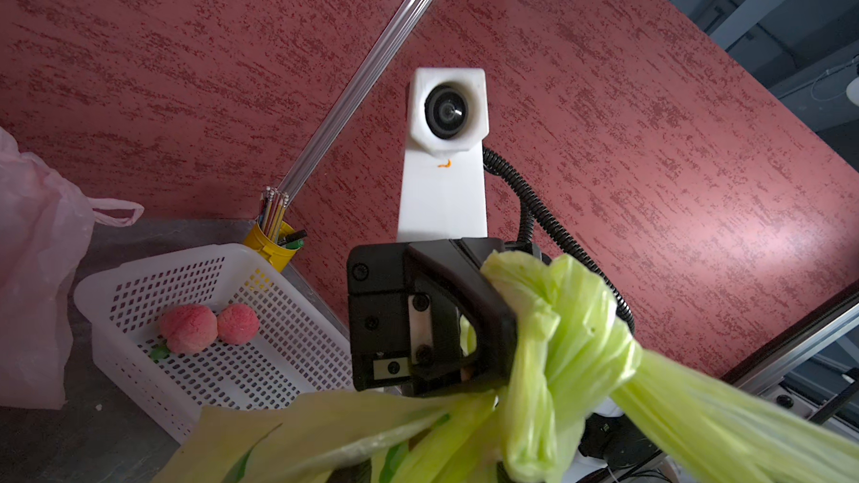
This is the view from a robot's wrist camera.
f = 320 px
With respect to the gripper, is the knot at (570, 350) located on the left or on the right? For the knot at (570, 350), it's right.
In the image seen by the wrist camera, must the arm shift upward or downward to aim at the knot at (570, 350)? Move up in the image.
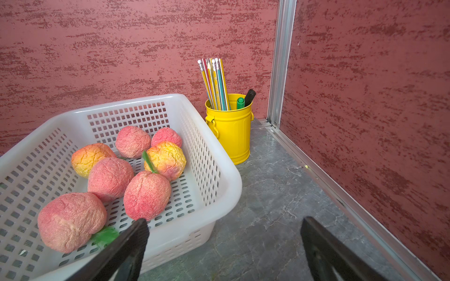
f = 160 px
With respect to the gripper, is the white perforated basket at (127, 103) located on the left or on the right? For the white perforated basket at (127, 103), it's left.
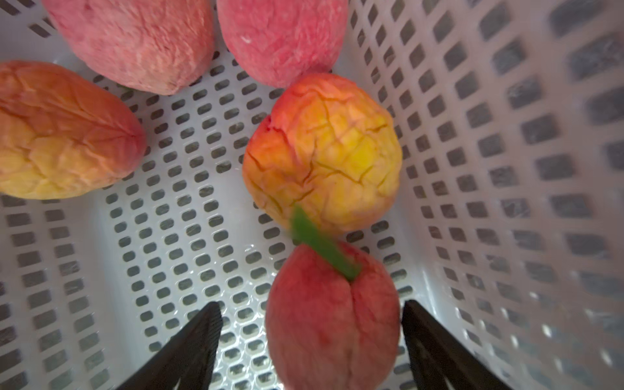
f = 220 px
With respect to the gripper, is the white basket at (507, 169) located on the left or on the right? For the white basket, it's right.
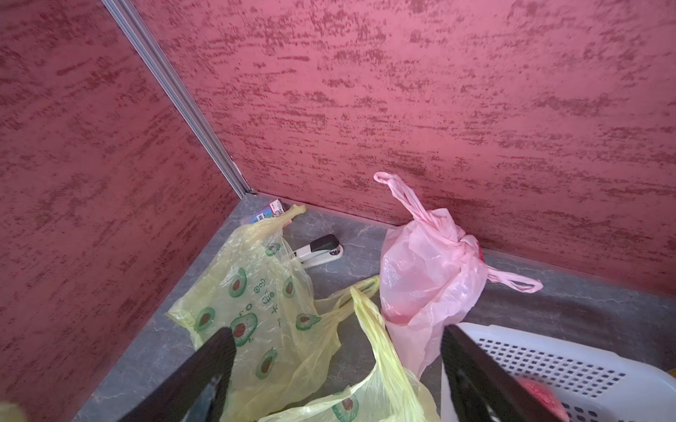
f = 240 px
With respect to the gripper, is the knotted pink bag at (424, 277) located on the left or on the right? For the knotted pink bag at (424, 277), it's right.
